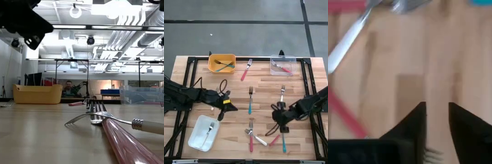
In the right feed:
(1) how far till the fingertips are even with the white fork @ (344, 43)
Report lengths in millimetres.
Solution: 116
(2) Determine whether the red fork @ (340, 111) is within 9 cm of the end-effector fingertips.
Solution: no
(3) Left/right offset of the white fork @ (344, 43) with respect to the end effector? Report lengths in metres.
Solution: left 0.124
